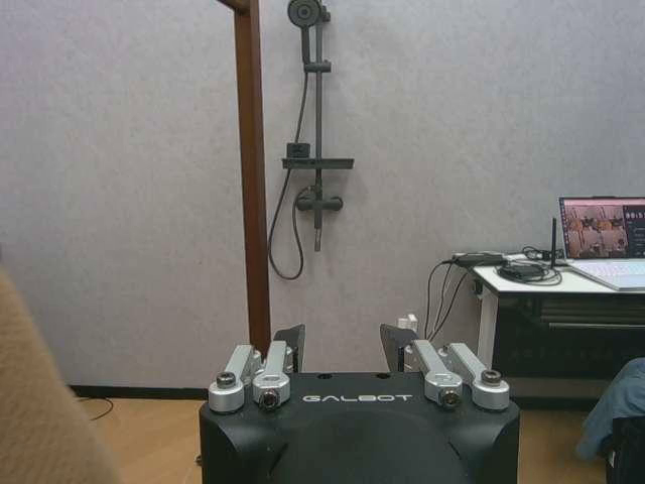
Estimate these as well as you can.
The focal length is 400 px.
> Depth estimate for the spot at pixel <533, 420>, please. (in feet) Digits only.
6
> Checking: how far is the spot at pixel <372, 315> from my camera right now? (in feet) Digits only.
6
> What's the camera depth reading for the spot at pixel <568, 356>? (in feet) Digits only.
5
> Camera distance of the spot at pixel <419, 29>? (in feet) Digits only.
5
